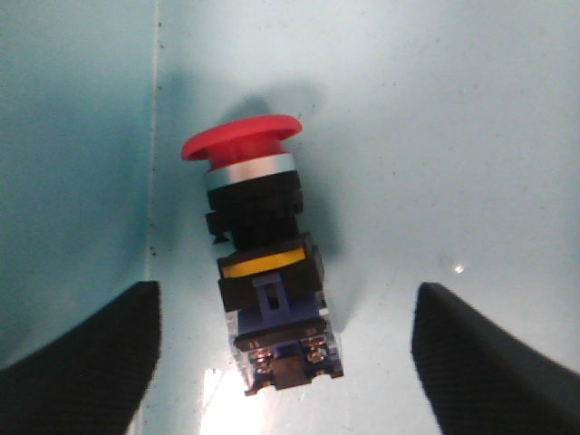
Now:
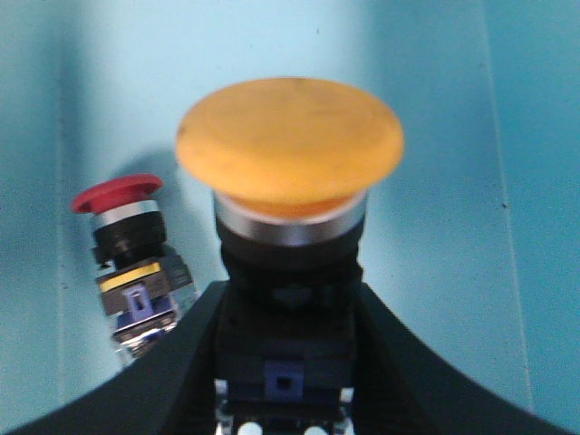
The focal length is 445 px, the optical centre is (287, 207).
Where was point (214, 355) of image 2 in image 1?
on the gripper
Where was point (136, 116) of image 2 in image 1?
[261, 34]
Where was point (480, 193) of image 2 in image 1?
out of view
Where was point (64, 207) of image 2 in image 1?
[161, 149]
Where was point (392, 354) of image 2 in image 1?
on the gripper
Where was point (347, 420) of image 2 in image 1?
on the gripper
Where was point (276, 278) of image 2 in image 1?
moved
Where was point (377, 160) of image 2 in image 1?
out of view
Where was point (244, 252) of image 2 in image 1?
moved
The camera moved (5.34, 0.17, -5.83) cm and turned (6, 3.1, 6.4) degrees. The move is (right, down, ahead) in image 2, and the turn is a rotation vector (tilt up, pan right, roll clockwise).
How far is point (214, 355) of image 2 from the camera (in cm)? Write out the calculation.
Match in image 1: it moves with the camera, so can't triangulate
Depth by eye ≈ 8.1 cm
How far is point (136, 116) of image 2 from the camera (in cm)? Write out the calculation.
Match in image 1: (261, 34)
Lens distortion: small
Corrected for the turn = (261, 34) rotated by (-6, -3.1, -6.4) degrees = (222, 90)
Shift in x = 222 - 136 = 86 px
Pixels from centre = 222 - 287 = -65 px
Depth = (focal length × move right - pixels from centre × move ahead) / shift = (445 × 5.34 - (-65) × (-5.83)) / 86 = (2376.3 - 378.95) / 86 = 1997.35 / 86 = 23.2 cm
